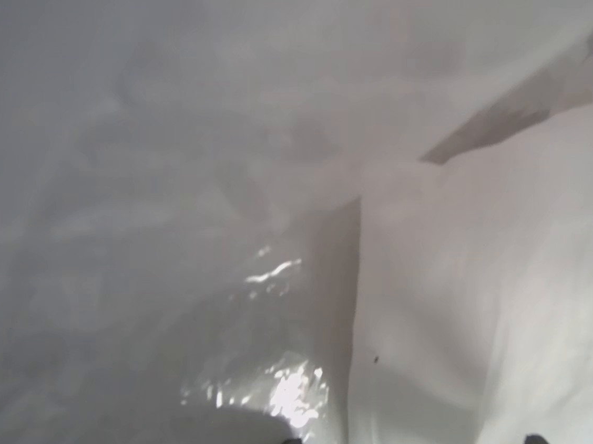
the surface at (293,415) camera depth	9.2 cm
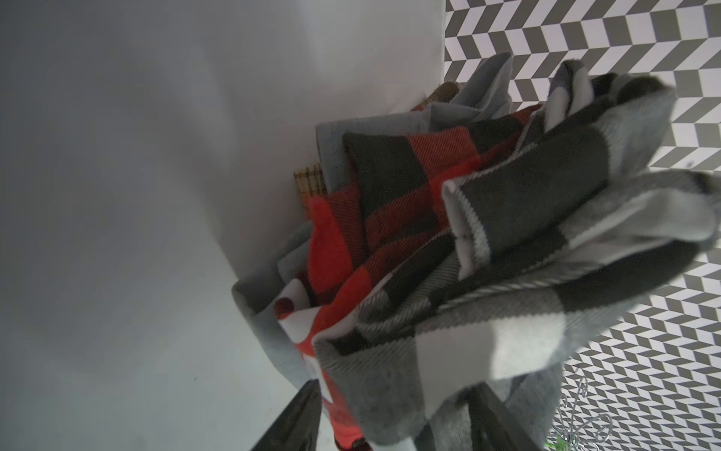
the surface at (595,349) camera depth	50.8 cm
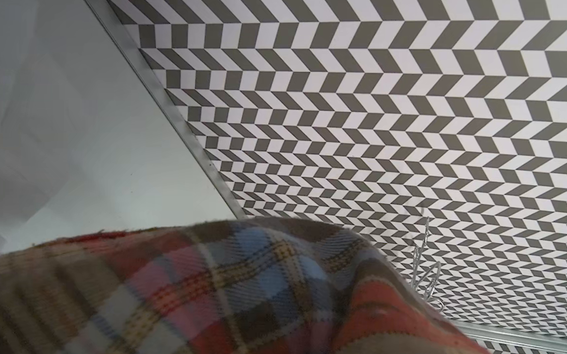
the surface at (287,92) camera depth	39.6 cm
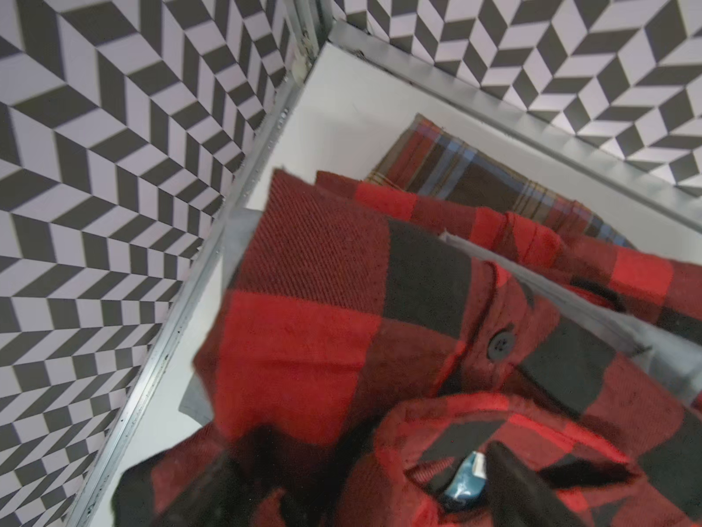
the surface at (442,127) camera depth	29.4 cm
